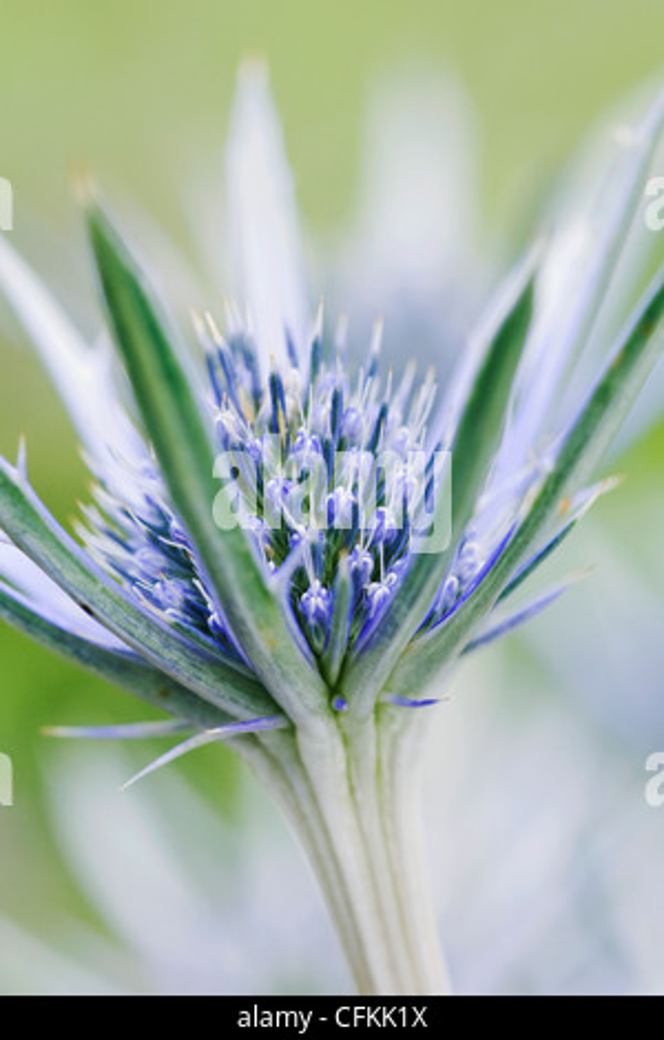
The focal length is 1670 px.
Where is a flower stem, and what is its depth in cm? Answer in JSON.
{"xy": [361, 846], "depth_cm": 9.2}
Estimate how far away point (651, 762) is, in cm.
13.1
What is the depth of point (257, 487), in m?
0.09
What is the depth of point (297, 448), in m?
0.09
